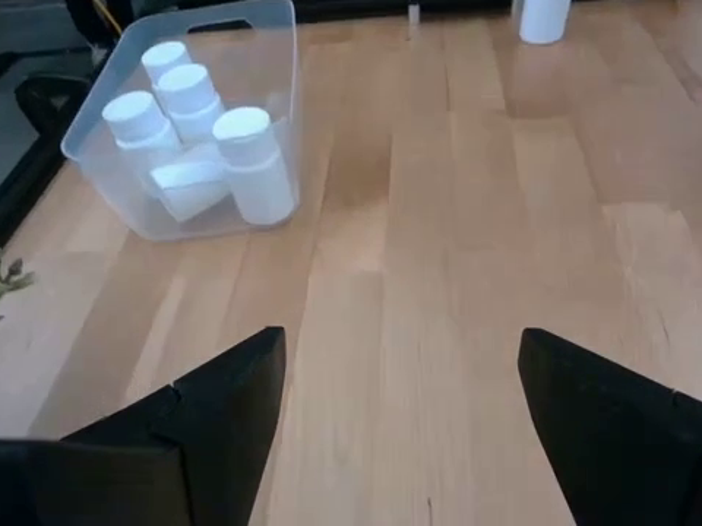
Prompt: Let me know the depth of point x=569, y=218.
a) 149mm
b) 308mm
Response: b) 308mm

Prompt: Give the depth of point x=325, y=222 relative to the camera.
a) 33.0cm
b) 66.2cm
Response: a) 33.0cm

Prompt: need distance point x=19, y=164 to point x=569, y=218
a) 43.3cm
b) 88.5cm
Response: a) 43.3cm

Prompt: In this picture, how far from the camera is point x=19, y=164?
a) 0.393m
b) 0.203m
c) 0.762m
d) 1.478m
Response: a) 0.393m

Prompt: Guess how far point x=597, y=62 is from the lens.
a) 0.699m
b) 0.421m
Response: b) 0.421m

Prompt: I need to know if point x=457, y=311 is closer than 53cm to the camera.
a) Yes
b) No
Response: a) Yes

